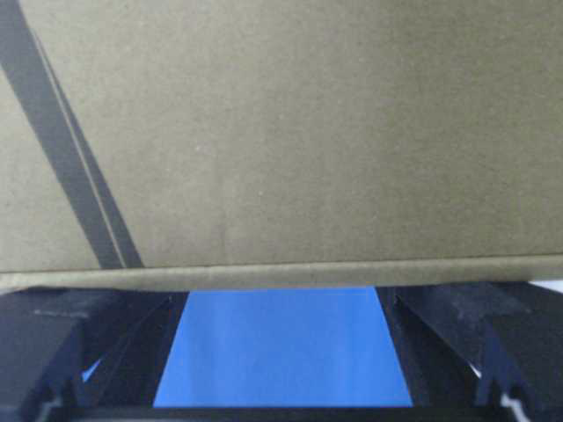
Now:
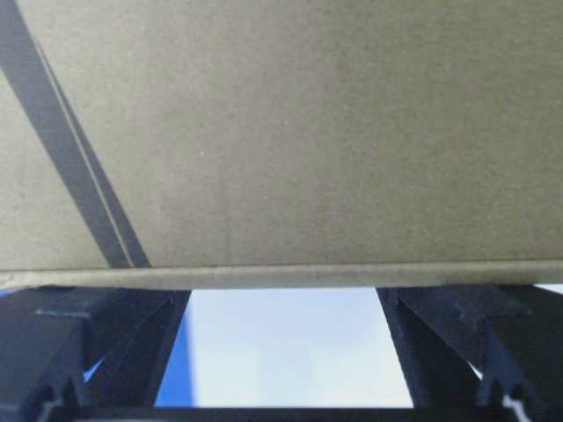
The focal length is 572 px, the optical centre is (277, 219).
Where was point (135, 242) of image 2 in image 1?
moved
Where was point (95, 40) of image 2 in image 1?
moved
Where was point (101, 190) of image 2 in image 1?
moved
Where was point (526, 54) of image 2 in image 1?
out of view
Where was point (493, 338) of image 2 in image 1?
on the gripper
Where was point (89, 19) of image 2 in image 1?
moved
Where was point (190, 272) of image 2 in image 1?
moved
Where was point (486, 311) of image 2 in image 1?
on the gripper
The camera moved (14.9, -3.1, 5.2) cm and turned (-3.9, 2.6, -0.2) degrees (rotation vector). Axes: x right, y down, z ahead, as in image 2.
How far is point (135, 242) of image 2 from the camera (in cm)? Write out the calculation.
Match in image 1: it moved, so can't triangulate
Depth by eye ≈ 10.2 cm
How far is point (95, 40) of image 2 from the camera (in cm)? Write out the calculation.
Match in image 1: it moved, so can't triangulate
Depth by eye ≈ 8.5 cm
